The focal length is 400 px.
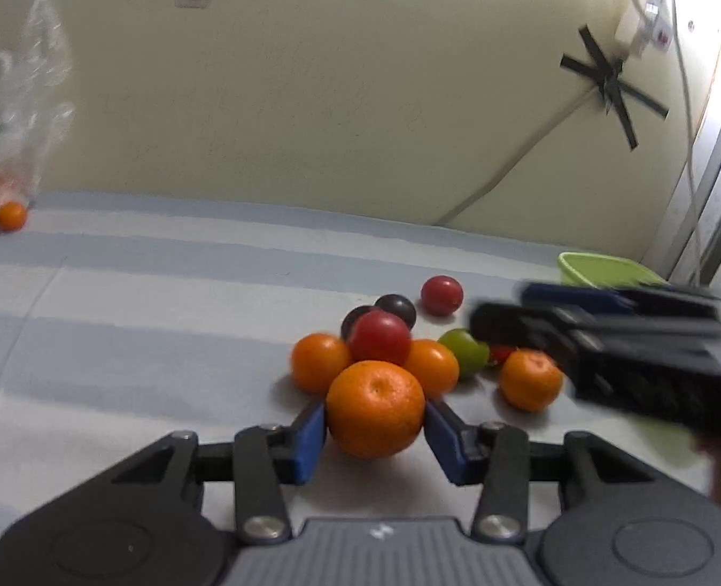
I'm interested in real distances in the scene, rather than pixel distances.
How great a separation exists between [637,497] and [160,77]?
458 millimetres

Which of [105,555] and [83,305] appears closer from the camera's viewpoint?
[105,555]

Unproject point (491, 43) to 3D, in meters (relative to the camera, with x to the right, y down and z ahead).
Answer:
(0.143, -0.286, 0.369)

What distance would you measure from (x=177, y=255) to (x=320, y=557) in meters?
0.276

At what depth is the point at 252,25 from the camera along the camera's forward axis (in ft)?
1.053

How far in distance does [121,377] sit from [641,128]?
0.680 m

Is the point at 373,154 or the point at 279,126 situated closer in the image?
the point at 279,126

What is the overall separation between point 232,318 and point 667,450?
0.306 meters

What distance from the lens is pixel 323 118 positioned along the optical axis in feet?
1.288

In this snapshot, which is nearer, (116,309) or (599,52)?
(116,309)

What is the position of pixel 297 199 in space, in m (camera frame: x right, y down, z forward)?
(-0.071, -0.106, 0.438)

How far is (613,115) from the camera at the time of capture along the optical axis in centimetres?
43.9

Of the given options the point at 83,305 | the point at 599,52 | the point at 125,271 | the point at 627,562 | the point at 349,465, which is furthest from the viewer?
the point at 599,52

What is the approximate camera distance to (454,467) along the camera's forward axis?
101mm

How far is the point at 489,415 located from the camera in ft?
0.673

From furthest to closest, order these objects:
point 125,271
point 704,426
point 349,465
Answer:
point 125,271, point 349,465, point 704,426

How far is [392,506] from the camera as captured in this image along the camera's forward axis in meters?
0.149

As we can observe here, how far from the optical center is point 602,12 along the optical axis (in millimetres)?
348

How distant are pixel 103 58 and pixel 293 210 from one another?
0.282m

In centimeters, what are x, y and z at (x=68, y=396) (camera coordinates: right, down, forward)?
(-14.3, 4.8, 15.1)

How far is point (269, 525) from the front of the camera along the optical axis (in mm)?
59

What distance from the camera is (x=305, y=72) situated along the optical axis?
0.361 meters

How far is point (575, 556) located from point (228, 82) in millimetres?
432
